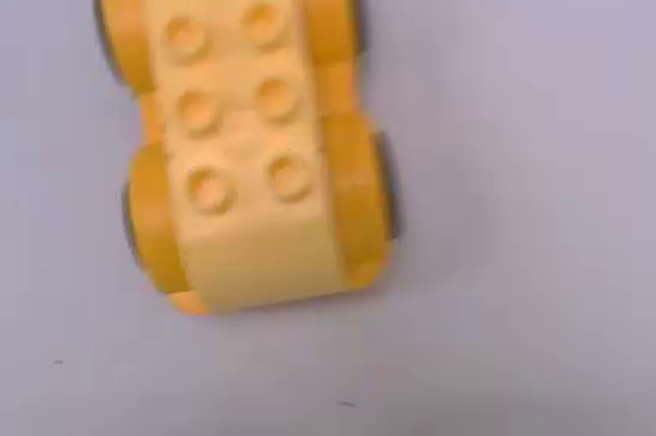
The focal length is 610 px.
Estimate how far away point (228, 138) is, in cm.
12.3
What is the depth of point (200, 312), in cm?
14.3
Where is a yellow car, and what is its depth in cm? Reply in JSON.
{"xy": [241, 106], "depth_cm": 12.5}
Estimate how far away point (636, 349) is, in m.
0.161
